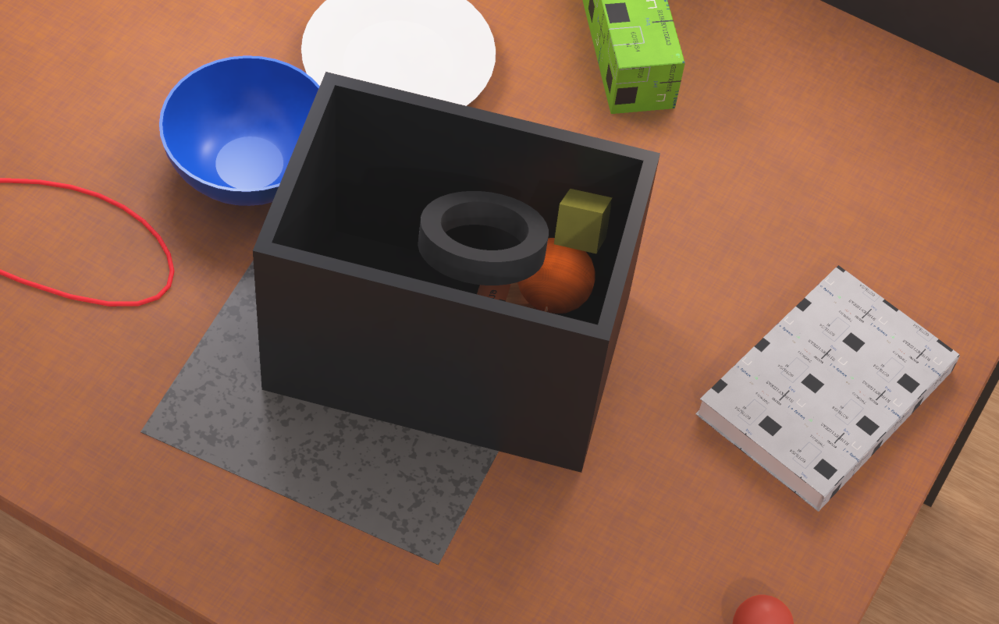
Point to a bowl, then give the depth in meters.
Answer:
(236,126), 1.951 meters

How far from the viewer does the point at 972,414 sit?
8.190 ft

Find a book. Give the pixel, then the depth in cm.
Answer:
(827, 387), 180.5 cm

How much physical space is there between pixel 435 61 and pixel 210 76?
0.782ft

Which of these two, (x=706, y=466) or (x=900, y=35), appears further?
(x=900, y=35)

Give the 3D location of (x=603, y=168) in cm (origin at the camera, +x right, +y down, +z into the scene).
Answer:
(9.0, -12.5, 171.3)

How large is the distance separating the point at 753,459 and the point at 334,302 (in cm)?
42.0

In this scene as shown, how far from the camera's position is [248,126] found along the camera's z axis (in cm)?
195.3

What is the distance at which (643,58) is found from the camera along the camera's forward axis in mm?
1950

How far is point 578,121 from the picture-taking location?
6.543 ft

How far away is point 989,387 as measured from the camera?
8.000 ft

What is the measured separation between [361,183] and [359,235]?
84 mm

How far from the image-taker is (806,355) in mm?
1823

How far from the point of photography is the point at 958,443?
2.556m

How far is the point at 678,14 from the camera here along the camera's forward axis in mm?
2083

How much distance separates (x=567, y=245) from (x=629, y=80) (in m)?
0.310

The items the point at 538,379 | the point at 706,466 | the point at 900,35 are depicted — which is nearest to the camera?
the point at 538,379

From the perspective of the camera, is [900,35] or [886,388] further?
[900,35]

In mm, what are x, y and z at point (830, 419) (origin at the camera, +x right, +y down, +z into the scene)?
(300, 97, 1787)
